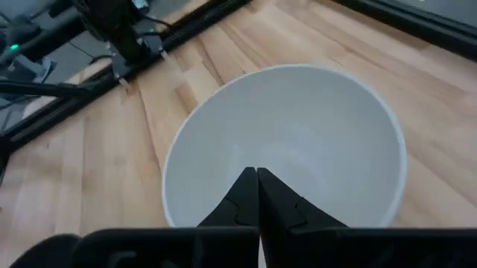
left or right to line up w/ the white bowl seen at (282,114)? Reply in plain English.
For alignment with the white bowl seen at (282,114), the direction of travel is right.
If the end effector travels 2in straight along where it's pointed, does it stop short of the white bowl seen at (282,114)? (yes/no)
Yes.
